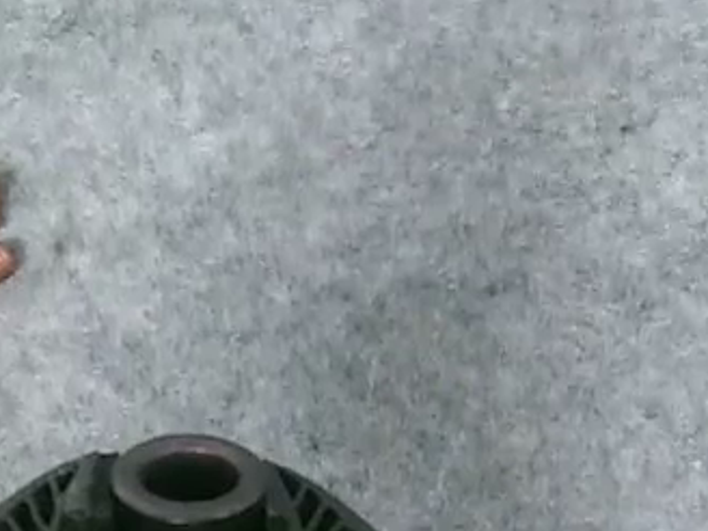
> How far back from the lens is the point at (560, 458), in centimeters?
The point at (560, 458) appears at a camera distance of 22.5cm.
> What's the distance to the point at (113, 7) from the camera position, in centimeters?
The point at (113, 7) is at a depth of 26.5cm.
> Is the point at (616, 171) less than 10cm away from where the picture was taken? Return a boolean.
False
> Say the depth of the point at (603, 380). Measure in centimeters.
Relative to the camera, the point at (603, 380) sits at a depth of 23.3cm.
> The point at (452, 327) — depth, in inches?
From where the picture was taken, the point at (452, 327) is about 9.3in away.
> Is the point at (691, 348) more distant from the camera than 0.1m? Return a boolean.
True
